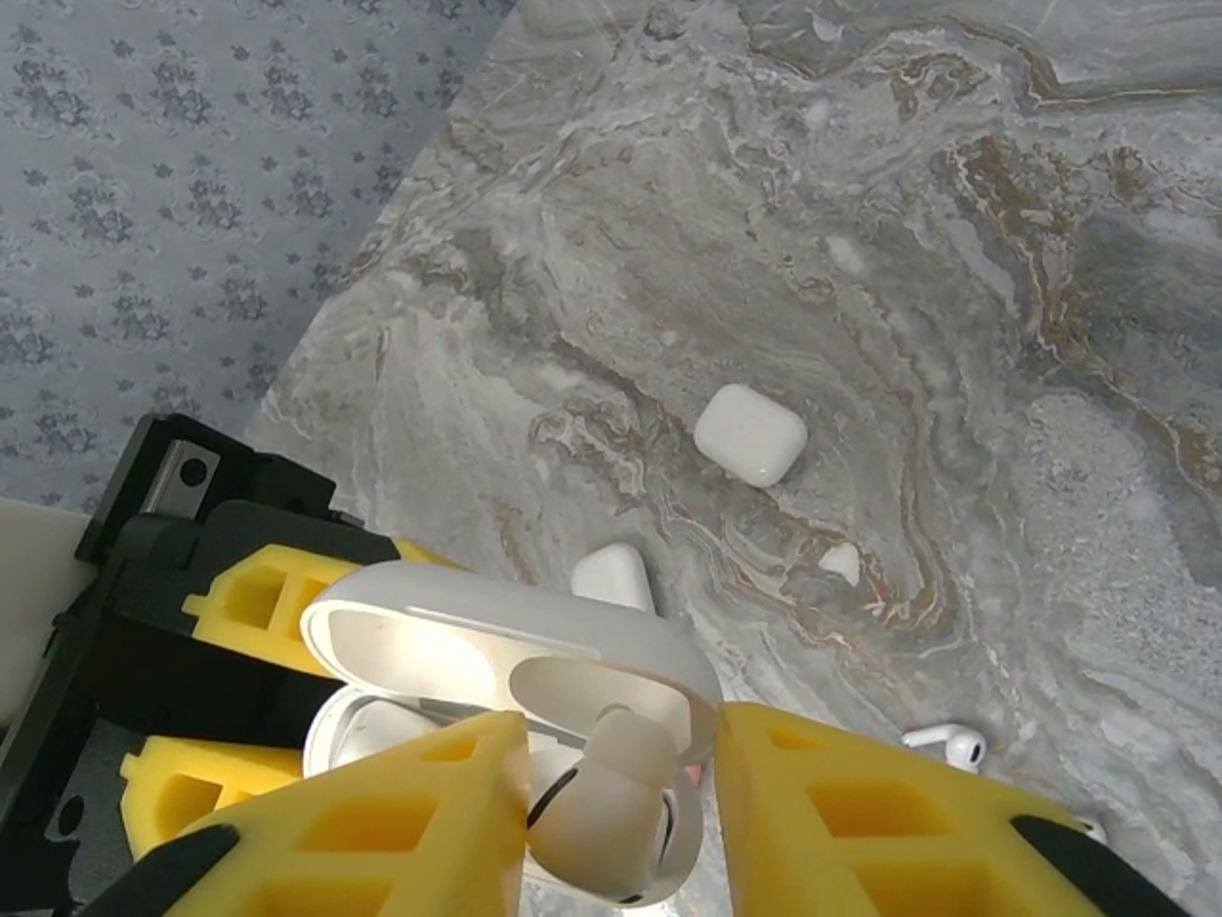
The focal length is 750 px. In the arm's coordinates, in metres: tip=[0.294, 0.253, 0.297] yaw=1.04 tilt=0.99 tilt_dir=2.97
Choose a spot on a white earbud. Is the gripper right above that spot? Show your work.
White earbud: at (965, 744)
Spot straight below the gripper: (631, 743)
Gap right in the picture ≈ 0.016 m
Gap up in the picture ≈ 0.018 m
Picture right, in the arm's axes = (cos(yaw), sin(yaw)) = (cos(1.04), sin(1.04)) = (0.506, 0.862)
Picture up, in the arm's axes = (-sin(yaw), cos(yaw)) = (-0.862, 0.506)
Move = gap right × picture right + gap up × picture up = 0.016 × (0.506, 0.862) + 0.018 × (-0.862, 0.506) = (-0.007, 0.023) m
Goal = tip + move = (0.294, 0.253) + (-0.007, 0.023) = (0.287, 0.276) m
Distance to move = √((-0.007)² + 0.023²) = 0.024 m
Lined up (within 0.02 m)? 0.024 ≥ 0.02, so no
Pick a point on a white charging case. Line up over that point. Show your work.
White charging case: at (413, 635)
Spot straight below the gripper: (631, 743)
Gap right in the picture ≈ -0.026 m
Gap up in the picture ≈ 0.014 m
Picture right, in the arm's axes = (cos(yaw), sin(yaw)) = (cos(1.04), sin(1.04)) = (0.506, 0.862)
Picture up, in the arm's axes = (-sin(yaw), cos(yaw)) = (-0.862, 0.506)
Move = gap right × picture right + gap up × picture up = -0.026 × (0.506, 0.862) + 0.014 × (-0.862, 0.506) = (-0.025, -0.015) m
Goal = tip + move = (0.294, 0.253) + (-0.025, -0.015) = (0.269, 0.238) m
Distance to move = √((-0.025)² + (-0.015)²) = 0.029 m
Lined up before moving (within 0.02 m)? 0.029 ≥ 0.02, so no
